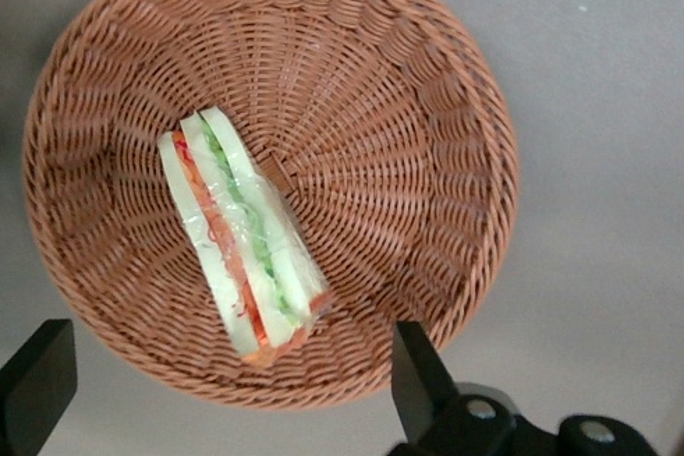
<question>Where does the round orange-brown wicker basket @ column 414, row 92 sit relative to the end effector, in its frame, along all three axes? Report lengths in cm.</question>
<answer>I'd say 9.9 cm right, 6.1 cm up and 18.9 cm forward.</answer>
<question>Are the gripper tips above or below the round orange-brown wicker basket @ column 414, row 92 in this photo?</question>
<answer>In the photo, the gripper tips are below the round orange-brown wicker basket @ column 414, row 92.</answer>
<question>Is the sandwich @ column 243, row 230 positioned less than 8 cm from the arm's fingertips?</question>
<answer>No</answer>
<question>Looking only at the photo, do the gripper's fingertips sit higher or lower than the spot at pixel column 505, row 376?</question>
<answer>In the photo, the gripper's fingertips appear higher than the spot at pixel column 505, row 376.</answer>
